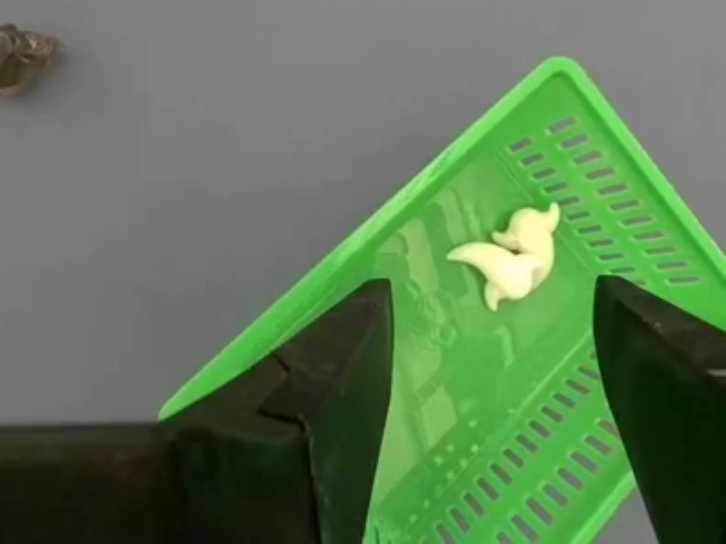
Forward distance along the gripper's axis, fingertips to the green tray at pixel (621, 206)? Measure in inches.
Close to 3.6 inches.
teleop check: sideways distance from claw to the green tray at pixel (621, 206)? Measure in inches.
Estimate: 2.0 inches right.
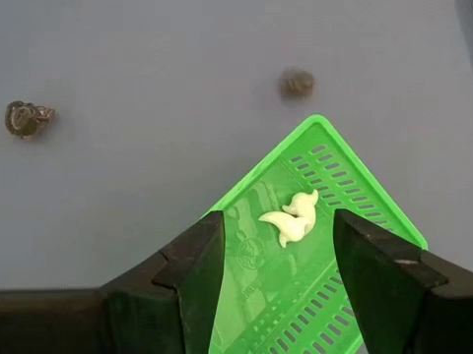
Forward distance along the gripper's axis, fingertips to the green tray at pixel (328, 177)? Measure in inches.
Close to 3.9 inches.
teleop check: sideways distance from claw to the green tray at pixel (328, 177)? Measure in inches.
Estimate: 1.6 inches right.
